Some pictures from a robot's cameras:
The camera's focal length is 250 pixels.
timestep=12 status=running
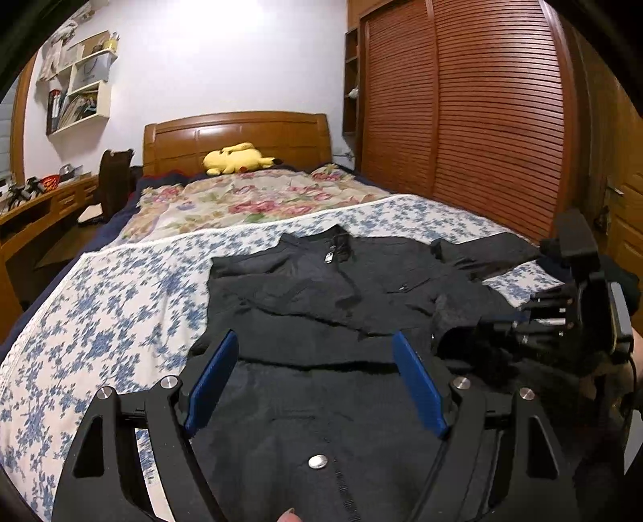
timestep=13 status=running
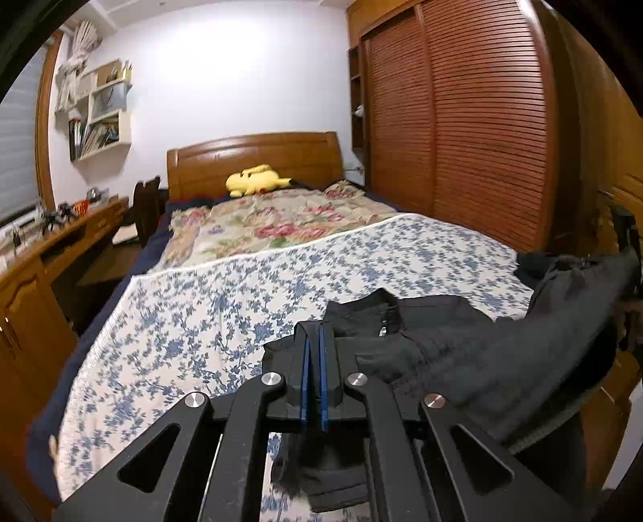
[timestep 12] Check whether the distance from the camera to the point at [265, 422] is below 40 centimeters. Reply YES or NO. YES
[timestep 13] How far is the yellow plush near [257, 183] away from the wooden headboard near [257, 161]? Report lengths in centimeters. approx 24.7 centimeters
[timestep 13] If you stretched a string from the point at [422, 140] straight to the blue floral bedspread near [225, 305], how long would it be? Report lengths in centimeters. Around 125.3 centimeters, point to point.
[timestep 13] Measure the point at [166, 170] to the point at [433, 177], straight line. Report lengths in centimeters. Close to 183.5 centimeters.
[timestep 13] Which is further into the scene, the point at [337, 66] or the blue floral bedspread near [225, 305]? The point at [337, 66] sits farther back.
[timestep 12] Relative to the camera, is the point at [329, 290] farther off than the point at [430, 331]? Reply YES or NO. YES
